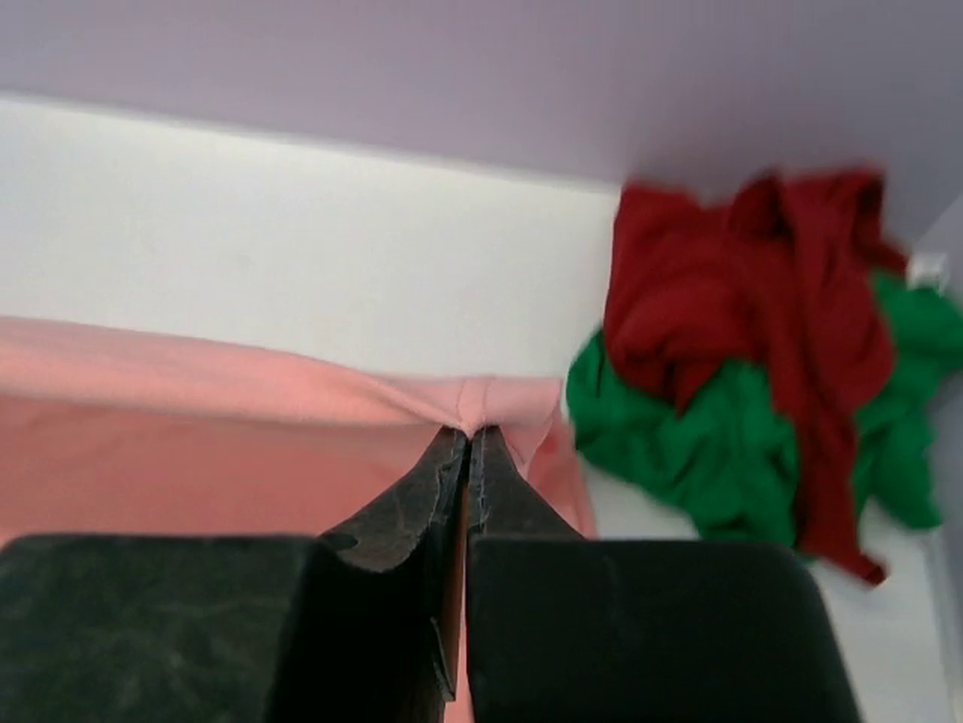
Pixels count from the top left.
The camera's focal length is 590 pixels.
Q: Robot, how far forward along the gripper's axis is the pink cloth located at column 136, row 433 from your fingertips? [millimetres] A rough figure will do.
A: 73
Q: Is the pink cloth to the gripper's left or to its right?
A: left
